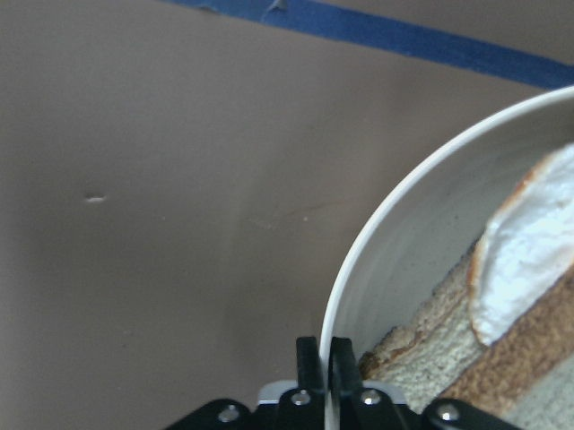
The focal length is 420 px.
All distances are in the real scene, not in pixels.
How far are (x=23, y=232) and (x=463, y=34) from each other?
0.170 m

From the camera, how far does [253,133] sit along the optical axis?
146mm

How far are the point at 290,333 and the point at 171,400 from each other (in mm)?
59

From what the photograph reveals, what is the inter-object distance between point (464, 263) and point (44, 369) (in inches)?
6.80

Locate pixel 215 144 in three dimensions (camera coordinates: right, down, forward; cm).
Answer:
(-2.6, -2.5, 14.6)

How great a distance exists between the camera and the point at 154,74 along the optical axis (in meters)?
0.138

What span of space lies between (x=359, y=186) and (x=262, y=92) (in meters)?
0.049

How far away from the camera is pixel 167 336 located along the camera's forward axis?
6.60 inches

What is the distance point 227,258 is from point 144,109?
61 millimetres

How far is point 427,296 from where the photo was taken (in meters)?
0.165

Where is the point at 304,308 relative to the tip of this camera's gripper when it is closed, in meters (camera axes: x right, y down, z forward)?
(-0.006, -0.020, 0.007)

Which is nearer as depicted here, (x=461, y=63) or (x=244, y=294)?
(x=461, y=63)

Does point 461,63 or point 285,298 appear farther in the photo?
point 285,298

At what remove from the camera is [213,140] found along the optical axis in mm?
146

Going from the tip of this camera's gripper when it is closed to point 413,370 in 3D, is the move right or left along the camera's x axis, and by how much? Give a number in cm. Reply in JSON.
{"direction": "right", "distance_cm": 3.5}

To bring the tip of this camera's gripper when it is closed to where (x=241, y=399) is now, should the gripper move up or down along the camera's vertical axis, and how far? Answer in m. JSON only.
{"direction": "down", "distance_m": 0.021}

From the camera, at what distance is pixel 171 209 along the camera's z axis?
152mm

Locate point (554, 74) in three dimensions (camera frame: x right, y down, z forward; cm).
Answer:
(9.4, -5.0, 14.6)

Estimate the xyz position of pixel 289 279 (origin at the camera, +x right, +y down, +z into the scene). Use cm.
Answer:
(0.0, 2.5, 16.4)

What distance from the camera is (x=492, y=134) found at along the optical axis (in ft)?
0.489

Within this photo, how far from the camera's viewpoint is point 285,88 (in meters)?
0.142

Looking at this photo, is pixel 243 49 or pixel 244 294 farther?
pixel 244 294

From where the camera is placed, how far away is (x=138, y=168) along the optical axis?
0.147m

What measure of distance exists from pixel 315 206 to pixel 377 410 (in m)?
0.073

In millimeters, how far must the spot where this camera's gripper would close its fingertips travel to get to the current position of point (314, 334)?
15
